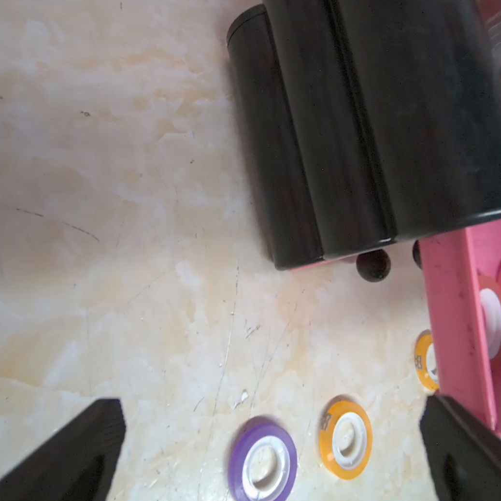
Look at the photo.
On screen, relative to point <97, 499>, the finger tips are higher.
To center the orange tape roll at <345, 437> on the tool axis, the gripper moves 6.6 centimeters to the right and 18.9 centimeters down.
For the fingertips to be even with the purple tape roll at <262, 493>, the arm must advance 6.3 centimeters.
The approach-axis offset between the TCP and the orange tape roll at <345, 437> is 11.3 centimeters.
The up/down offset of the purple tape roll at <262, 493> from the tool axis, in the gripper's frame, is 17.1 centimeters down.
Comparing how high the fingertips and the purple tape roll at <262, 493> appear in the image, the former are higher.
